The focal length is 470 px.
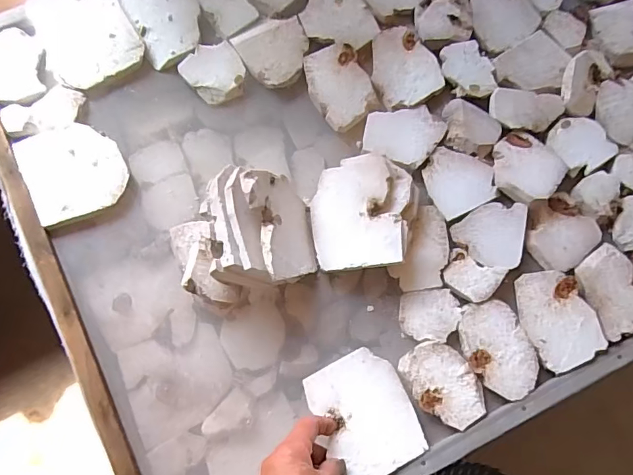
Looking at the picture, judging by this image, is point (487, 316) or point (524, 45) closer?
point (487, 316)

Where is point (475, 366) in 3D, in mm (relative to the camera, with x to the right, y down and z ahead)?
(160, 130, 476)

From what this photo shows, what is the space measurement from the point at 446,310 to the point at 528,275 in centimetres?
9.6

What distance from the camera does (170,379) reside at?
517mm

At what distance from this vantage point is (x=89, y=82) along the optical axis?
55.5 cm

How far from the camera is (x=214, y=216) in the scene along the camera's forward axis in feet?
1.524

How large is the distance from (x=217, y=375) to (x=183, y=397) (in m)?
0.041

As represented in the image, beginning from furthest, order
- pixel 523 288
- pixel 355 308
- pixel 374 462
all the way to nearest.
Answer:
pixel 355 308
pixel 523 288
pixel 374 462

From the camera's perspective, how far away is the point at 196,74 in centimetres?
55.5

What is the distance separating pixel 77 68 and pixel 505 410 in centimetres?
60.0

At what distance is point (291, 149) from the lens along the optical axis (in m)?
0.594

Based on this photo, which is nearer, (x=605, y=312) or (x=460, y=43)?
(x=605, y=312)

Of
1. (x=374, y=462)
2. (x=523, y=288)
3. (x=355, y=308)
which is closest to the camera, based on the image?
(x=374, y=462)

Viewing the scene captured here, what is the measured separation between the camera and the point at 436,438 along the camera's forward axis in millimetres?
459

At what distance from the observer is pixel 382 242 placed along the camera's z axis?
1.576ft

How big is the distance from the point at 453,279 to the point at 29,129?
49.6 centimetres

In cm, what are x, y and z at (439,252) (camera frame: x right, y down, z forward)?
(13.2, 1.7, 50.5)

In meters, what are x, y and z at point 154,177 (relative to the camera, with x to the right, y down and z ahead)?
(-0.199, -0.074, 0.581)

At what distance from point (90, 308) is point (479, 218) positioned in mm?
434

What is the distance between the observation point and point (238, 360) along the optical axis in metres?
0.536

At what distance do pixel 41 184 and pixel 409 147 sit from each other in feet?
1.339

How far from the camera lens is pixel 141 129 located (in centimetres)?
58.5

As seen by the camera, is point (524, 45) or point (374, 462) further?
point (524, 45)
